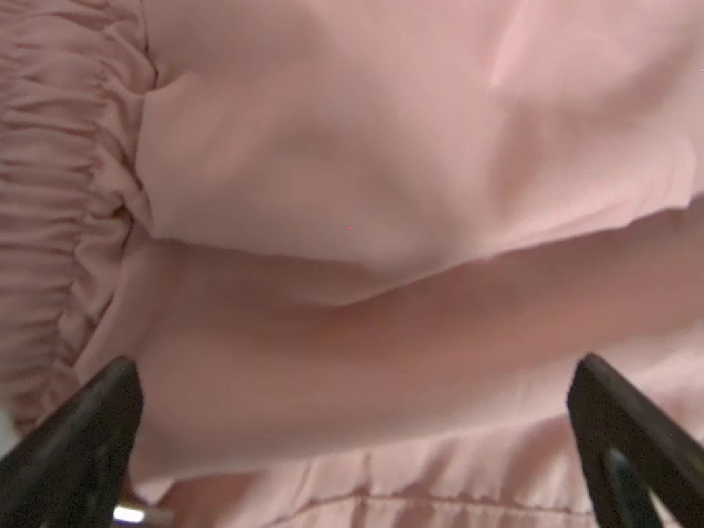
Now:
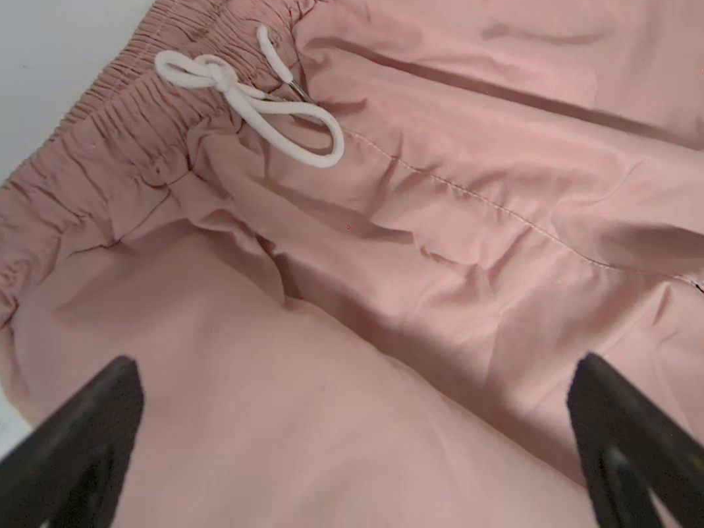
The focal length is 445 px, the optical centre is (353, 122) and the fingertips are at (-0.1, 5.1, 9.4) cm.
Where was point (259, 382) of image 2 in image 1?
out of view
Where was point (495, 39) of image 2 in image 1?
[523, 190]
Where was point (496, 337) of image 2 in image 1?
out of view
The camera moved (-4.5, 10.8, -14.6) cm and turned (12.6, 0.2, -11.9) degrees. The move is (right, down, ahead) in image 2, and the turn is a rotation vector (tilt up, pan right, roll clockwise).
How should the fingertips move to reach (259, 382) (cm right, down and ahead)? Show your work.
Match in image 1: out of view, so can't triangulate
Estimated depth ~ 17.7 cm
Right of the camera ~ -3.7 cm
Down from the camera ~ 9.7 cm
Offset = (right, down, depth) - fingertips = (-3.7, 9.7, 17.7) - (-0.1, 5.1, 9.4) = (-3.6, 4.6, 8.3) cm
Between the fingers? no
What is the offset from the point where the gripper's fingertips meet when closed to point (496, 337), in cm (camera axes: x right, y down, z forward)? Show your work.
Match in image 1: out of view, so can't triangulate
Estimated depth ~ 23.3 cm
Right of the camera ~ 7.5 cm
Down from the camera ~ 10.5 cm
Offset = (right, down, depth) - fingertips = (7.5, 10.5, 23.3) - (-0.1, 5.1, 9.4) = (7.6, 5.4, 13.9) cm
Between the fingers? no
